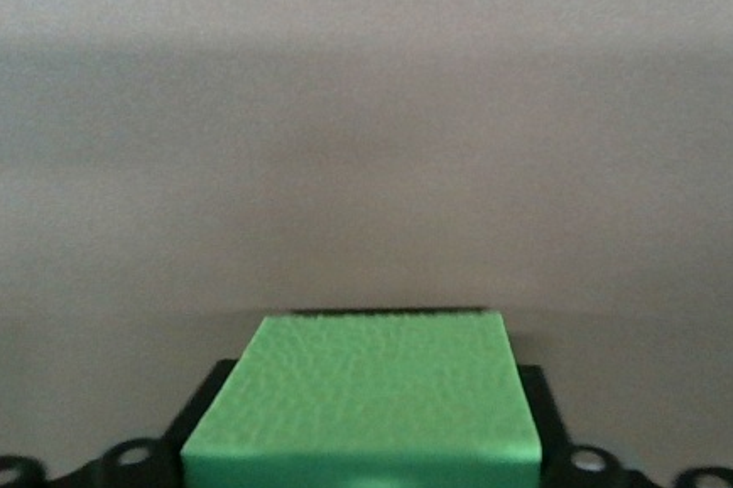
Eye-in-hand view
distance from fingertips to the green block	5cm
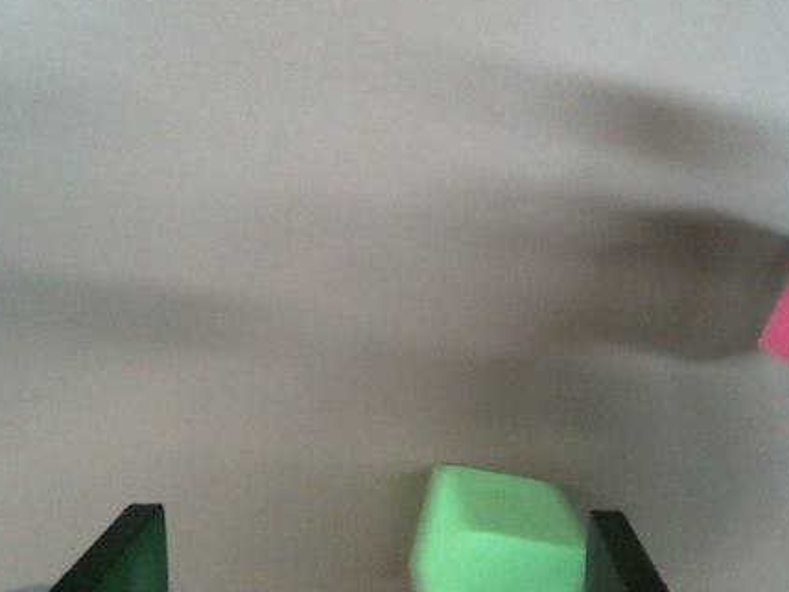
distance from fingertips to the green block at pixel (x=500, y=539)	15cm
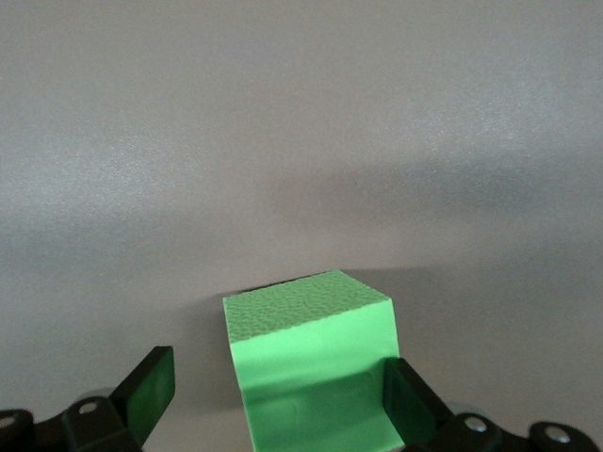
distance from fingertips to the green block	4cm
